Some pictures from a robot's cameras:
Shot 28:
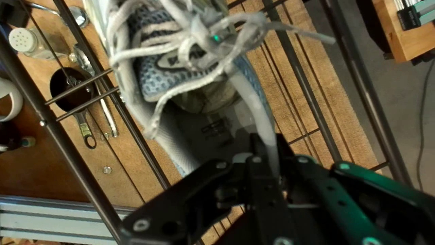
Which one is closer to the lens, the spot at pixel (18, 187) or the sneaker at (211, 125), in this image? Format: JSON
{"value": "sneaker at (211, 125)"}

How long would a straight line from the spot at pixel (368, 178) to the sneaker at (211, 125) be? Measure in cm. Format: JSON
{"value_cm": 10.0}

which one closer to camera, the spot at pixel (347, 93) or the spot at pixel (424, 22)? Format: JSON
{"value": "spot at pixel (424, 22)"}

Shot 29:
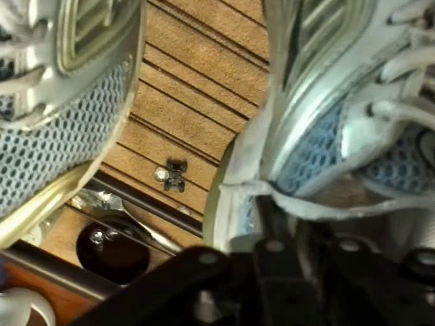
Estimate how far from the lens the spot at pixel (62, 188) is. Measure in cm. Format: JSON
{"value_cm": 20.9}

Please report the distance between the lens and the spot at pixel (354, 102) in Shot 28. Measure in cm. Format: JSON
{"value_cm": 54.6}

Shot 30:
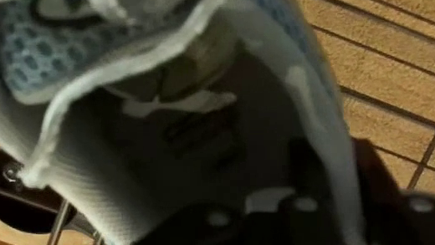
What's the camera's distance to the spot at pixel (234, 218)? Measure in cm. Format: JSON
{"value_cm": 12.2}

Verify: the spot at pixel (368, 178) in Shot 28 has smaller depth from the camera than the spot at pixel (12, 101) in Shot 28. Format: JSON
{"value": true}

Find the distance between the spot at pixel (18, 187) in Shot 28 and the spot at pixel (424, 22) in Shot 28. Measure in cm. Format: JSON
{"value_cm": 89.5}

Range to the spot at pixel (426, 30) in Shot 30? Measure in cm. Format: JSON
{"value_cm": 52.3}

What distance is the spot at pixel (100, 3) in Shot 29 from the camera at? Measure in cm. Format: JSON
{"value_cm": 17.1}

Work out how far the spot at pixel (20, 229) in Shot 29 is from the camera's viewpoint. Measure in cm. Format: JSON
{"value_cm": 20.7}

